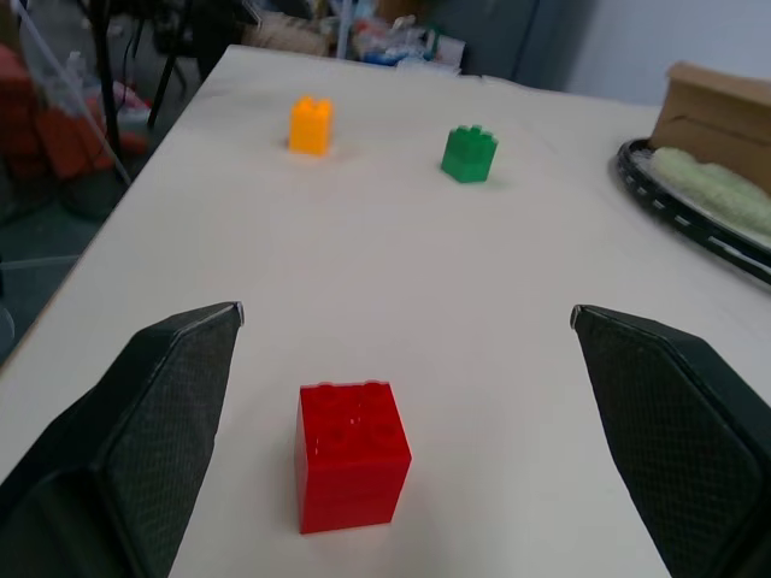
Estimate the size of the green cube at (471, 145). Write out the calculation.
Actual span ≈ 4.6 cm
Opposite edges: (461, 182), (477, 126)
Span in the image = sqrt((477 - 461)^2 + (182 - 126)^2) = 58 px
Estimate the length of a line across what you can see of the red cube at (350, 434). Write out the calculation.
Actual span ≈ 4.4 cm
Opposite edges: (346, 385), (358, 525)
Span in the image = sqrt((358 - 346)^2 + (525 - 385)^2) = 141 px
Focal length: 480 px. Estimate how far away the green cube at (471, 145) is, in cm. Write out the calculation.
Depth = focal length * actual span / span in the image = 480 * 4.6 / 58 = 38.1 cm
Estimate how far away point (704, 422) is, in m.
0.06
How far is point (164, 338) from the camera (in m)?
0.07
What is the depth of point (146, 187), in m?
0.32
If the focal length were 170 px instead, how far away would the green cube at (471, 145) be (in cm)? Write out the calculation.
Depth = focal length * actual span / span in the image = 170 * 4.6 / 58 = 13.5 cm
